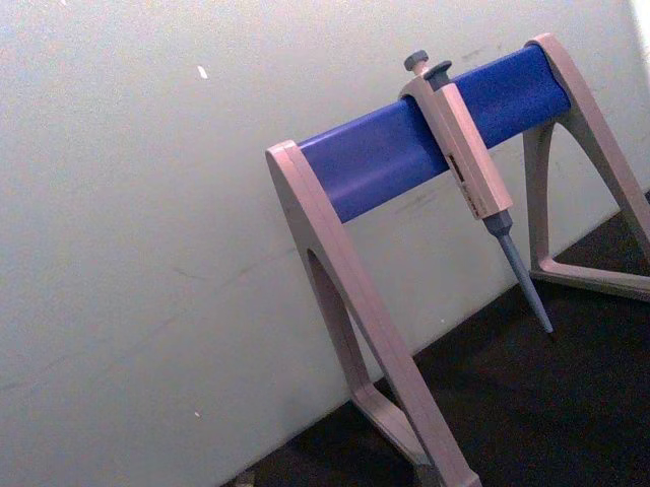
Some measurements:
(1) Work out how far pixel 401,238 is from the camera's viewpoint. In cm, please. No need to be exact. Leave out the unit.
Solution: 42
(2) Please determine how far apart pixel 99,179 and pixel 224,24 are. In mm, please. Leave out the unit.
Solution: 166
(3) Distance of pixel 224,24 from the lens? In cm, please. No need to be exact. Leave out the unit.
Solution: 34
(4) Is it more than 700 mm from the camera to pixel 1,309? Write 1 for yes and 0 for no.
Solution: 0
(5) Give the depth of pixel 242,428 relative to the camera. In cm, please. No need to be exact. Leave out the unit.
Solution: 40
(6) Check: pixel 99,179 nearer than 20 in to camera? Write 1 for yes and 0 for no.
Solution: 1
